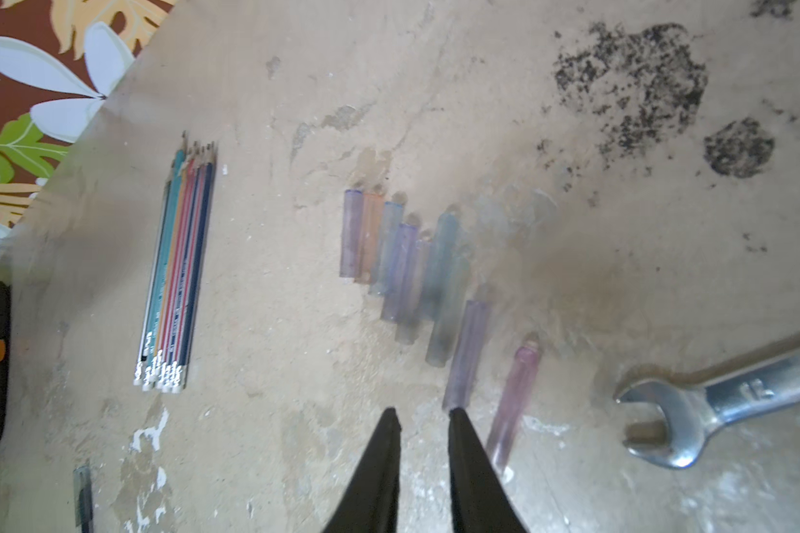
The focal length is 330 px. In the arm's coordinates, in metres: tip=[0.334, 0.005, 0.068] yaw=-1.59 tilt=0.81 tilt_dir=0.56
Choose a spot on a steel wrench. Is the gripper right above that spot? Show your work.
Steel wrench: at (749, 393)
Going straight down, the gripper lands at: (485, 388)
Offset right in the image ~ 0.086 m
Offset up in the image ~ 0.009 m
Image right, in the arm's axes = (cos(yaw), sin(yaw)) = (cos(-1.59), sin(-1.59)) = (-0.019, -1.000)
Image up, in the arm's axes = (-sin(yaw), cos(yaw)) = (1.000, -0.019)
Move = offset right * image right + offset up * image up = 0.086 * (-0.019, -1.000) + 0.009 * (1.000, -0.019) = (0.007, -0.086) m
Target = tip + move = (0.334, 0.005) + (0.007, -0.086) = (0.341, -0.081) m
Distance to move = sqrt(0.007**2 + (-0.086)**2) = 0.086 m
Lined up (within 0.02 m)? 0.086 >= 0.02, so no
